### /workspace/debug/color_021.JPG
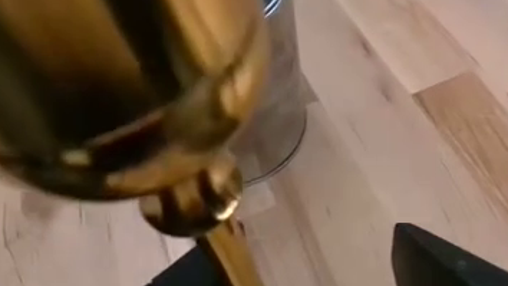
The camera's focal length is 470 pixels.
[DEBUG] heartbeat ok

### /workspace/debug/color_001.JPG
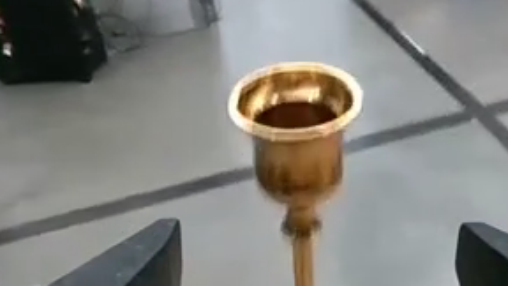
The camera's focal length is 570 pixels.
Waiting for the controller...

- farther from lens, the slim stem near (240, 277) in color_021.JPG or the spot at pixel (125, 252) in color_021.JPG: the spot at pixel (125, 252) in color_021.JPG
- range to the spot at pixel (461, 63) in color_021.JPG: 9.9 inches
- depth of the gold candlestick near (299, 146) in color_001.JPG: 5.4 inches
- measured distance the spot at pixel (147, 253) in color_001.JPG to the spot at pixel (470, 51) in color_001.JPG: 108.5 inches
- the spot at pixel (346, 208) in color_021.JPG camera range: 8.3 inches
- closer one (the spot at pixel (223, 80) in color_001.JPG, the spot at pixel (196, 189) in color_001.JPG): the spot at pixel (196, 189) in color_001.JPG
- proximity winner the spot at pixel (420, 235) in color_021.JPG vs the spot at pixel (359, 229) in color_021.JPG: the spot at pixel (420, 235) in color_021.JPG
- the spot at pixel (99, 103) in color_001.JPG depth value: 105.5 inches
